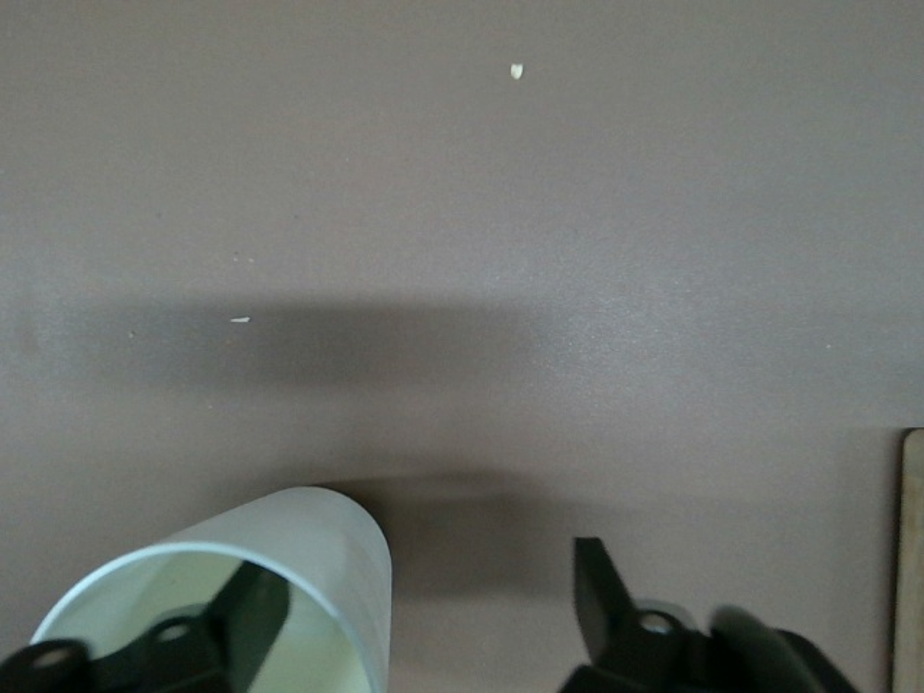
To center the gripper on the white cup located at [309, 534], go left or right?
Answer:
Going by the photo, left.
